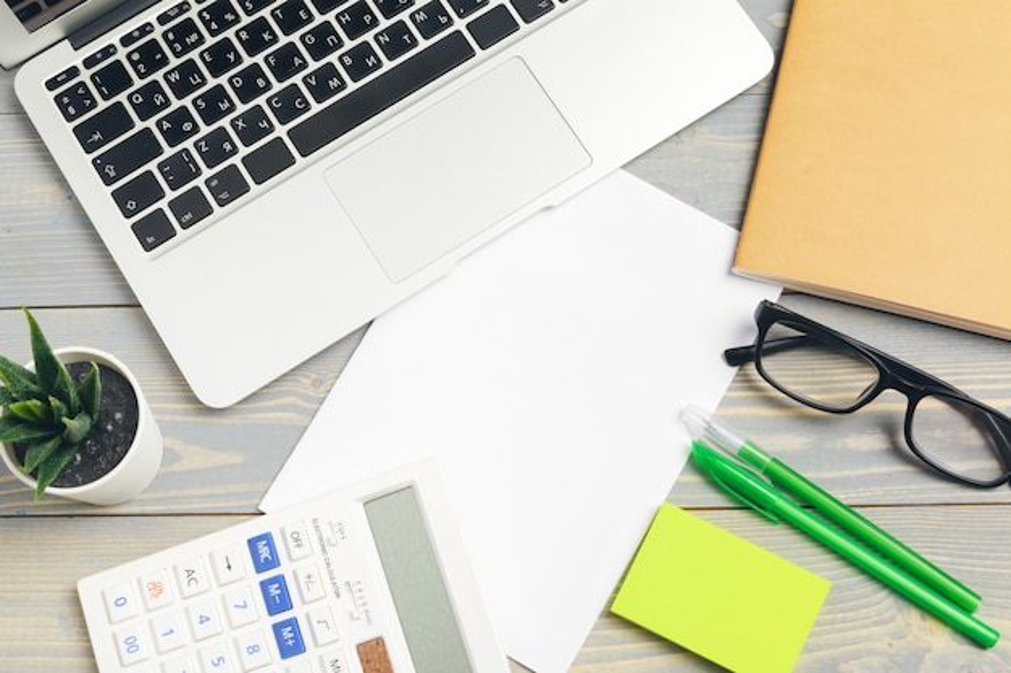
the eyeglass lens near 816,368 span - 5.2 cm
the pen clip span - 5.0 cm
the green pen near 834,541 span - 15.2 cm
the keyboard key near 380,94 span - 8.6 cm
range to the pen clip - 65.1 cm
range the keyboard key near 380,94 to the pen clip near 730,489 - 22.5 cm
